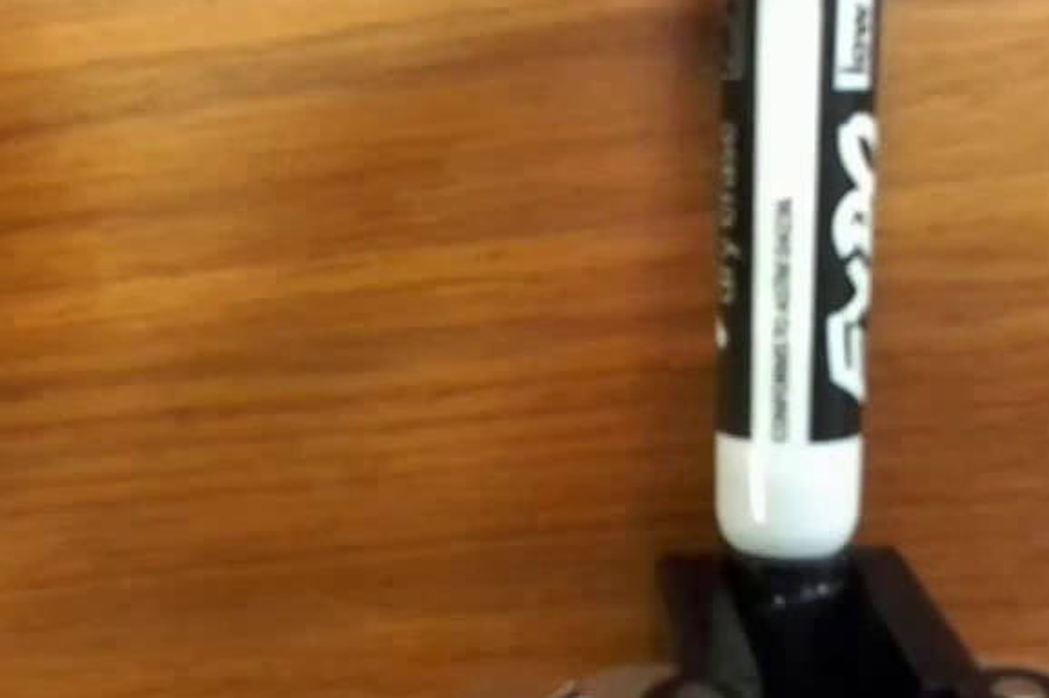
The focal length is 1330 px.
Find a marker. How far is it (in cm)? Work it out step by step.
Pixel: (795, 199)
Endpoints: (721, 198), (873, 200)
Apparent size = sqrt((873 - 721)^2 + (200 - 198)^2) = 152 px
Actual size ≈ 1.7 cm
Depth = focal length * actual size / apparent size = 1330 * 1.7 / 152 = 14.9 cm
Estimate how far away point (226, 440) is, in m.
0.181
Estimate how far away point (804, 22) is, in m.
0.143
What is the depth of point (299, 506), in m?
0.183
